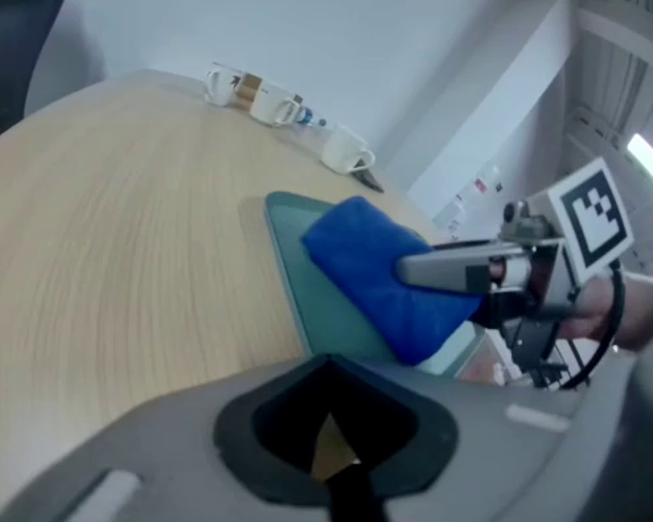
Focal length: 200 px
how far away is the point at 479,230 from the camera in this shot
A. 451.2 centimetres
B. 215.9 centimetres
B. 215.9 centimetres
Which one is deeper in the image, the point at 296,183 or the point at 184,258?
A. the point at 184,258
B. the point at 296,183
B. the point at 296,183
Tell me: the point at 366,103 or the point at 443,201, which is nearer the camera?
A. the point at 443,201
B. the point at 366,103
B. the point at 366,103
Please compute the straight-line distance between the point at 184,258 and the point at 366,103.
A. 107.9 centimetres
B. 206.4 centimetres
A. 107.9 centimetres
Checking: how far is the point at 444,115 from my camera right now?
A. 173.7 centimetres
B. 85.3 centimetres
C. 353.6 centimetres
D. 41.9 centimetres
B. 85.3 centimetres
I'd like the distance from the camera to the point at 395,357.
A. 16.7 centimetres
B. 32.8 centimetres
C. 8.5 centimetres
A. 16.7 centimetres
